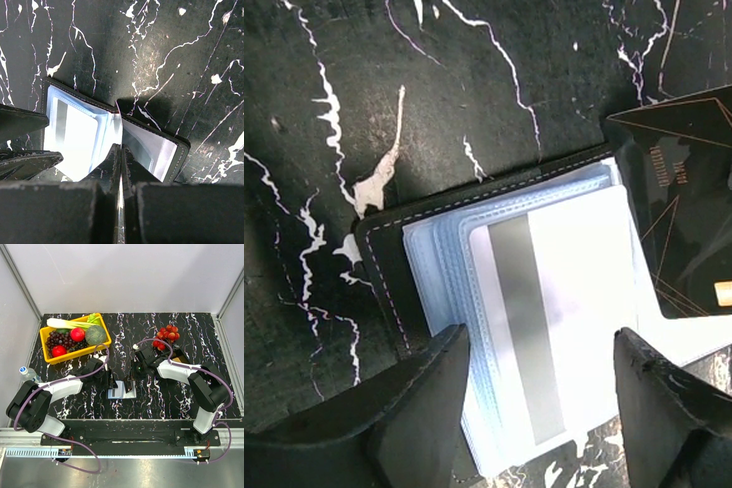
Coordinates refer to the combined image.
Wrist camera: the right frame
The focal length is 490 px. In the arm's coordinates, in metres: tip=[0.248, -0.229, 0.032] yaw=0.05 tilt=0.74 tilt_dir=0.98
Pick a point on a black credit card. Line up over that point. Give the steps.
Black credit card: pixel (713, 207)
Going straight down, the gripper lands at: (525, 326)
Gap right in the image ≈ 0.064 m
Gap up in the image ≈ 0.037 m
Image right, in the arm's axes = (cos(yaw), sin(yaw)) = (cos(0.05), sin(0.05)) = (0.999, 0.050)
Image up, in the arm's axes = (-sin(yaw), cos(yaw)) = (-0.050, 0.999)
Move = gap right * image right + gap up * image up = 0.064 * (0.999, 0.050) + 0.037 * (-0.050, 0.999) = (0.062, 0.040) m
Goal = tip + move = (0.248, -0.229) + (0.062, 0.040) = (0.310, -0.189) m
Distance to move = sqrt(0.062^2 + 0.040^2) = 0.074 m
Lined up before the move (within 0.02 m)? 0.074 >= 0.02, so no
